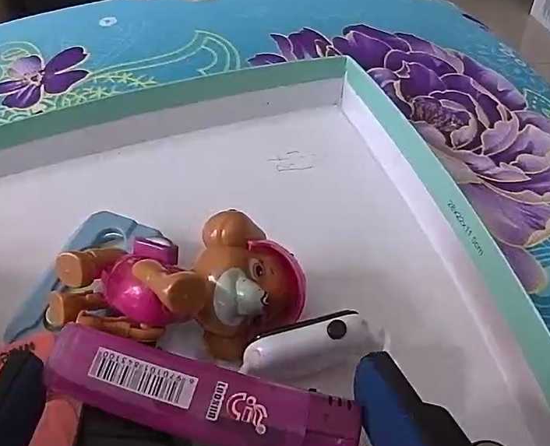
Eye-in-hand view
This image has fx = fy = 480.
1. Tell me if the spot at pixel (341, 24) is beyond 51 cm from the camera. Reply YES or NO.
NO.
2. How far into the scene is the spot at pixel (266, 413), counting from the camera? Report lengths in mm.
~107 mm.
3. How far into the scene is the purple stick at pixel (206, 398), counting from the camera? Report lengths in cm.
~10.7 cm.
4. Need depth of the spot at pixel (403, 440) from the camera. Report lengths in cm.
~9.0 cm.
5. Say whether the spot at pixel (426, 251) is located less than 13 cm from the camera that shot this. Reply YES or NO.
NO.
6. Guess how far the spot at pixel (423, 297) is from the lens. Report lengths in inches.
~7.3 in.
